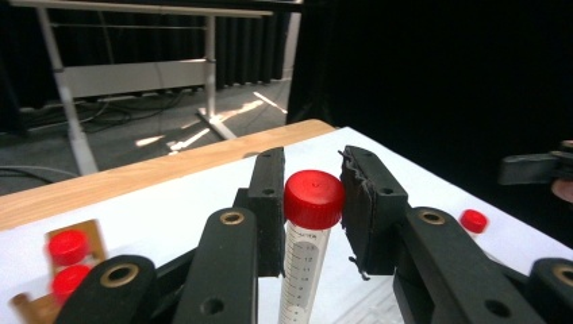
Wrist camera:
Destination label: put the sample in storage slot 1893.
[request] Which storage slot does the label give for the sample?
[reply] The label gives storage slot 1893.
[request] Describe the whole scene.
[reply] A black gripper holds a clear, marked tube with a red cap above a white surface with a wooden edge. More red caps are on the left and right. Behind are a table frame, a grey floor and dark curtains.
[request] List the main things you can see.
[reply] Gripper, capped tube, red caps, work surface, table frame, curtains
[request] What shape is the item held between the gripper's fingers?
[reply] It is a long, narrow cylinder.
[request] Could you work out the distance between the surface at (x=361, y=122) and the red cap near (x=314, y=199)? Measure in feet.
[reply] 4.6
